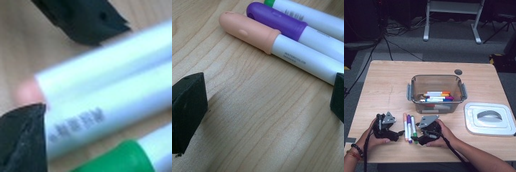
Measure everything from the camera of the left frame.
point [169, 84] depth (from camera) - 11.8 centimetres
farther one between point [69, 41] and point [14, 164] - point [69, 41]
greater camera distance (point [31, 48], point [5, 167]) - point [31, 48]
point [14, 164] / point [169, 84] distance - 6.5 centimetres
sensor-to-point [121, 24] distance - 12.8 centimetres
sensor-to-point [16, 67] distance - 14.7 centimetres
